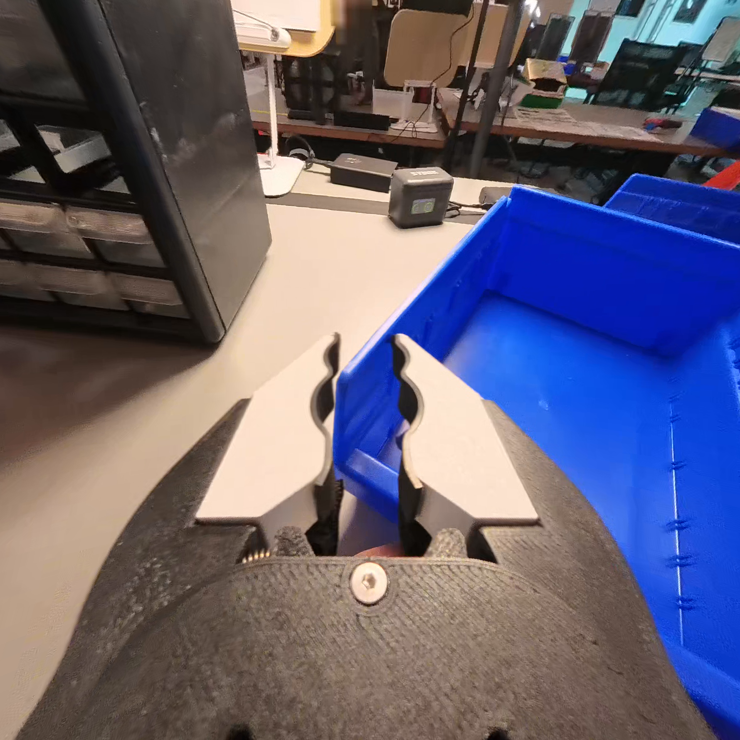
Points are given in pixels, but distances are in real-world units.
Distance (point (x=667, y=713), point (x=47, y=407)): 32.1 centimetres.
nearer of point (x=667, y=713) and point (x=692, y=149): Point (x=667, y=713).
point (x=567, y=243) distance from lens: 28.5 centimetres.
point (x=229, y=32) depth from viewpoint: 21.9 centimetres.
